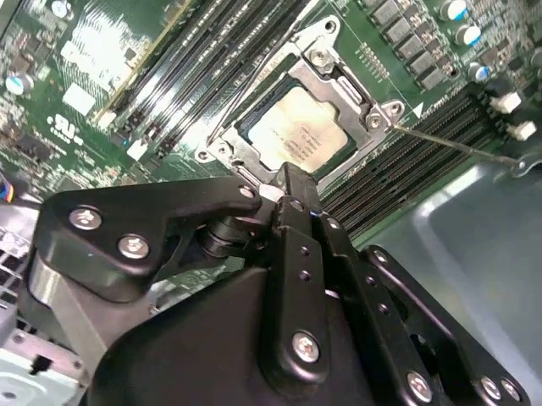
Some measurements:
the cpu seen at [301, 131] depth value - 0.180 m
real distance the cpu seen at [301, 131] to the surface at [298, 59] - 0.036 m
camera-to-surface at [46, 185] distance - 0.202 m
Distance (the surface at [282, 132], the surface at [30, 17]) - 0.131 m
